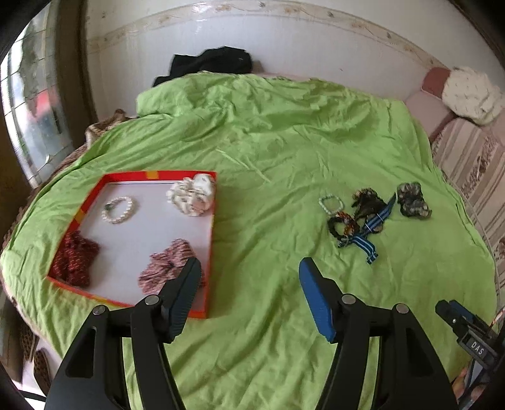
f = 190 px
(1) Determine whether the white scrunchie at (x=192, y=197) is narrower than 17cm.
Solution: Yes
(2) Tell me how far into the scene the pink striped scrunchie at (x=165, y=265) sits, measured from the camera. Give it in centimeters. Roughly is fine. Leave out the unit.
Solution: 21
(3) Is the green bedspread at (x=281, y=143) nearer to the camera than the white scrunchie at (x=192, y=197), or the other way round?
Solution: white scrunchie
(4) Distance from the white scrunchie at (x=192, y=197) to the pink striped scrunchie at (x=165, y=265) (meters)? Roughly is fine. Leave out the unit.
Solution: 0.12
